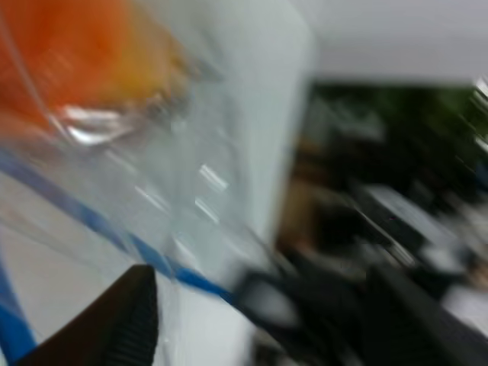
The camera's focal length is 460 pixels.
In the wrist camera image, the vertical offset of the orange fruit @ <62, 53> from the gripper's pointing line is 0.05m up.
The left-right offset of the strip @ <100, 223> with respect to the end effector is 0.09m left.
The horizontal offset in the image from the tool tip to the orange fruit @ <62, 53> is 0.09m left.
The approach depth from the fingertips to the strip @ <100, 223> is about 0.14m.
